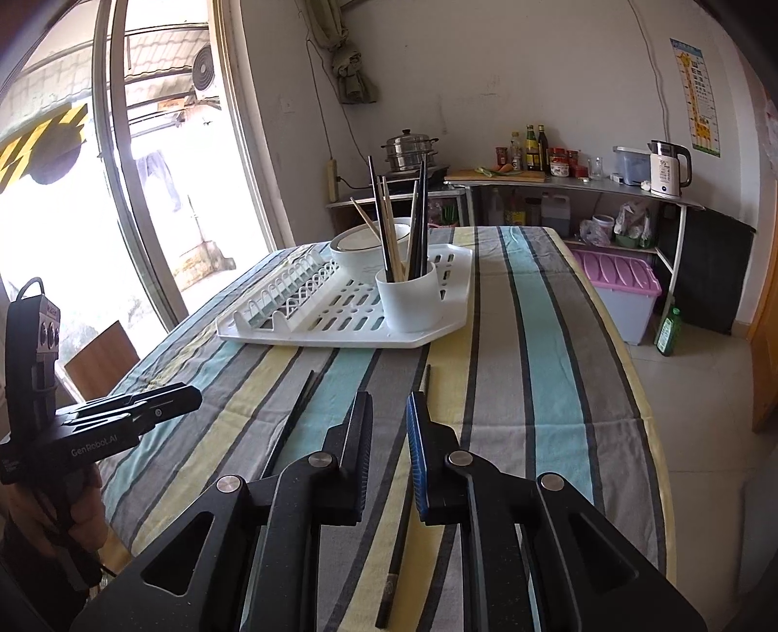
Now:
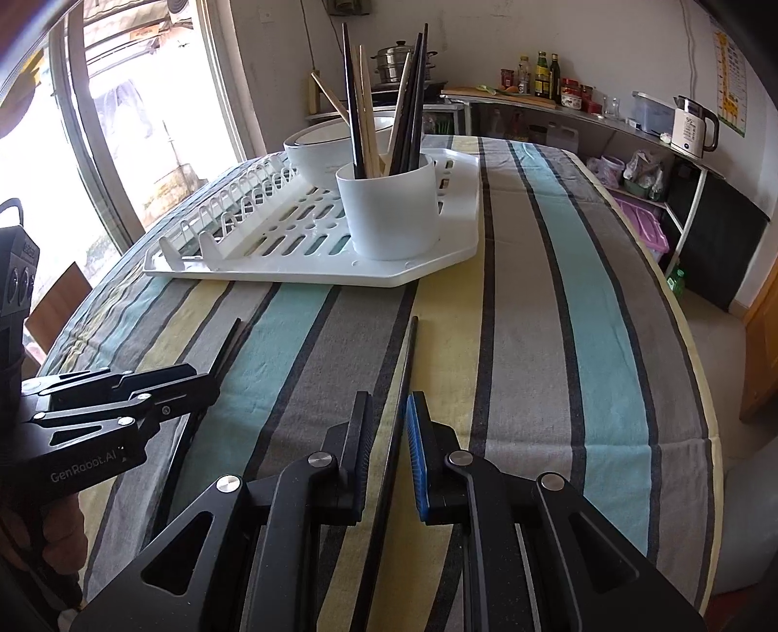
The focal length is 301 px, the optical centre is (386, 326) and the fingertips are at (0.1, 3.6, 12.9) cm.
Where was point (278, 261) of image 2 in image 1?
[335, 334]
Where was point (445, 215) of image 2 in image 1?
[446, 300]
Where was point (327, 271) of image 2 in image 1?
[371, 340]
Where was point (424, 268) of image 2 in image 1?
[433, 335]
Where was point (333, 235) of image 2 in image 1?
[372, 317]
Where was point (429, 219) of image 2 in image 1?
[435, 305]
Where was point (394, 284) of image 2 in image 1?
[414, 346]
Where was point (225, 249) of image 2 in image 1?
[292, 325]
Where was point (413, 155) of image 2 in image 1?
[423, 263]
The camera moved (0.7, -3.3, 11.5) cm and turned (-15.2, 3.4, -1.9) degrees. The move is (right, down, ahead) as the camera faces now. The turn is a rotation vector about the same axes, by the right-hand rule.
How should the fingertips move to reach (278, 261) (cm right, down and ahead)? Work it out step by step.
Match in image 1: (335, 334)
Lens distortion: too large to triangulate
Depth ≈ 22.6 cm
Right of the camera ≈ -8.7 cm
Down from the camera ≈ -5.2 cm
Offset = (right, down, depth) − fingertips = (-8.7, -5.2, 22.6) − (0.1, 3.6, 12.9) = (-8.8, -8.8, 9.7) cm
Is that point where the fingertips would close? no
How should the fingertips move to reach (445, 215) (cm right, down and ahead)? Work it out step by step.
Match in image 1: (446, 300)
Lens distortion: too large to triangulate
Depth ≈ 23.3 cm
Right of the camera ≈ 4.8 cm
Down from the camera ≈ -9.2 cm
Offset = (right, down, depth) − fingertips = (4.8, -9.2, 23.3) − (0.1, 3.6, 12.9) = (4.7, -12.8, 10.4) cm
Is that point where the fingertips would close? no
